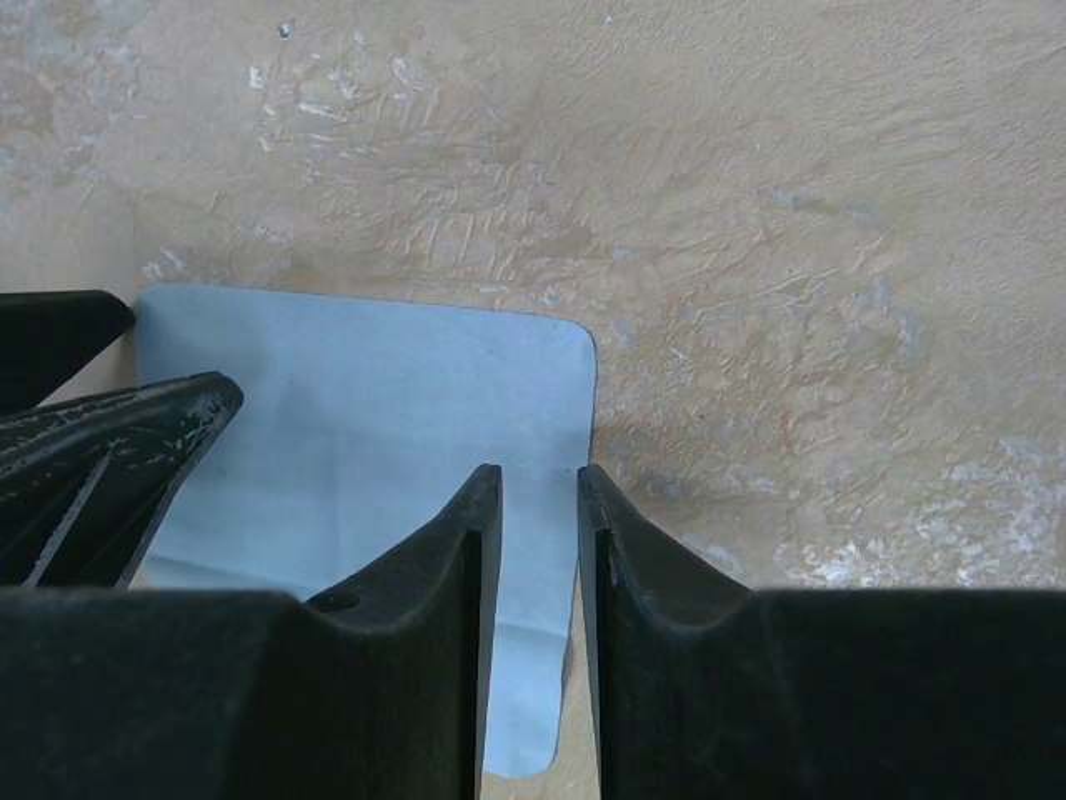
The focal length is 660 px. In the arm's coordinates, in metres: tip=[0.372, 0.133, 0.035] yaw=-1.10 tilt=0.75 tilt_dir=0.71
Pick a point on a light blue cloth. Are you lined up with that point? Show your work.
Light blue cloth: pixel (375, 400)
Where the gripper would land, going straight down: (558, 455)
Error right in the image ≈ -0.050 m
Error up in the image ≈ 0.013 m
Image right, in the arm's axes = (cos(yaw), sin(yaw)) = (cos(-1.10), sin(-1.10)) = (0.454, -0.891)
Image up, in the arm's axes = (-sin(yaw), cos(yaw)) = (0.891, 0.454)
Move = error right · image right + error up · image up = -0.050 · (0.454, -0.891) + 0.013 · (0.891, 0.454) = (-0.011, 0.050) m
New position = tip + move = (0.372, 0.133) + (-0.011, 0.050) = (0.361, 0.183) m
Distance to move = √((-0.011)² + 0.050²) = 0.051 m
Lined up (within 0.02 m)? 0.051 ≥ 0.02, so no
